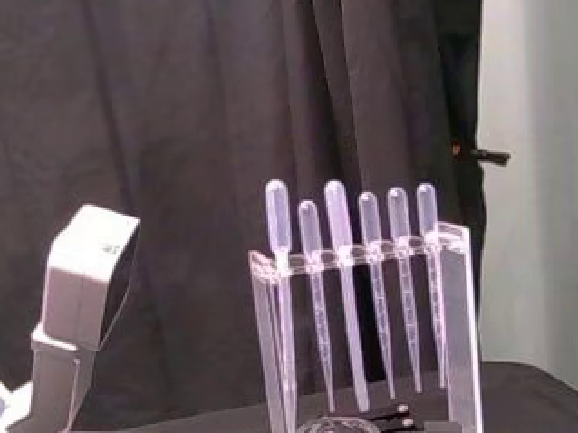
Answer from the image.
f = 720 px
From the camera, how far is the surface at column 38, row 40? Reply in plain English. The surface at column 38, row 40 sits 44.1in from the camera.
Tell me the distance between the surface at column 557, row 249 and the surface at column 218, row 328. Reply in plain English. The straight-line distance between the surface at column 557, row 249 and the surface at column 218, row 328 is 22.5in.
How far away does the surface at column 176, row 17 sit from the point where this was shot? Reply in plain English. From the viewpoint of this photo, the surface at column 176, row 17 is 43.7in away.
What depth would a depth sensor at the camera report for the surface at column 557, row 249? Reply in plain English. Seen from the camera, the surface at column 557, row 249 lies at a depth of 45.5in.
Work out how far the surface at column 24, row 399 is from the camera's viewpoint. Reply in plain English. The image puts the surface at column 24, row 399 at a depth of 12.0in.
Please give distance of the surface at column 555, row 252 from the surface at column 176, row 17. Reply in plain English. The distance separating the surface at column 555, row 252 and the surface at column 176, row 17 is roughly 28.0in.
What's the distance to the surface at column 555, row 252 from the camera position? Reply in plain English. The image puts the surface at column 555, row 252 at a depth of 45.6in.
